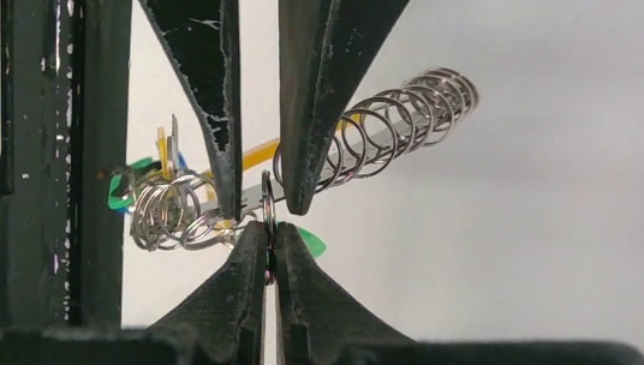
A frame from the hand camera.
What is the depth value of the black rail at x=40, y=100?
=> From the viewpoint of this photo, the black rail at x=40, y=100 is 0.357 m away.
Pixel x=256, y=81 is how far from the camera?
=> The range from the camera to pixel x=256, y=81 is 0.399 m.
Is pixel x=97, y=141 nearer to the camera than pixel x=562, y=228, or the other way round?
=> Of pixel x=97, y=141 and pixel x=562, y=228, the one nearer the lens is pixel x=97, y=141.
